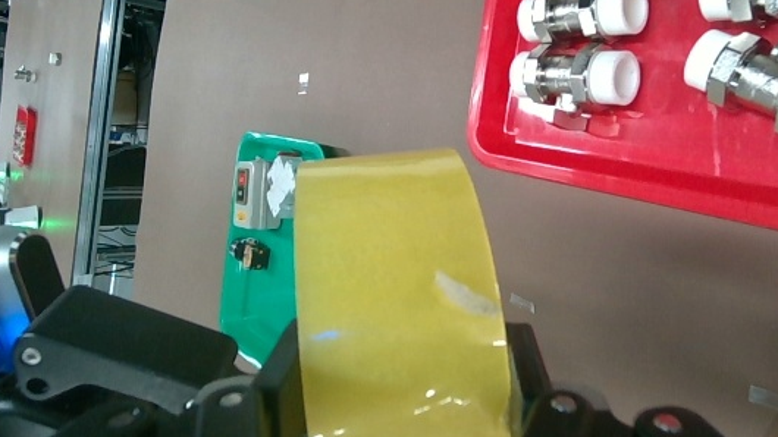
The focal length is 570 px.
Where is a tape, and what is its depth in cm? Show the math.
Location: (401, 323)
Endpoints: (300, 334), (502, 319)
Size in the image = sqrt((502 - 300)**2 + (334 - 319)**2) = 203 px
Physical size ~ 4.7 cm
Distance = focal length * physical size / size in the image = 570 * 4.7 / 203 = 13.2 cm
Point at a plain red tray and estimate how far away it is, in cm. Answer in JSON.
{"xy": [673, 150], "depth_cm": 41.8}
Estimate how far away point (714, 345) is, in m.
0.392
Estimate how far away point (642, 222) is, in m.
0.437
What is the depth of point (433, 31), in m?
0.631
